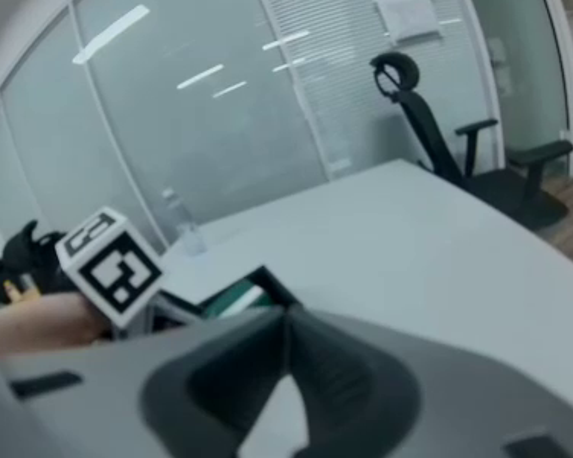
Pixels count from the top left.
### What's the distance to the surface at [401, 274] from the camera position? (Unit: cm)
The surface at [401, 274] sits about 35.4 cm away.

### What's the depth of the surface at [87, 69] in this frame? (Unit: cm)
Looks like 91.2 cm.

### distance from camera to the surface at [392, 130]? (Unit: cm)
Maybe 104.3 cm.

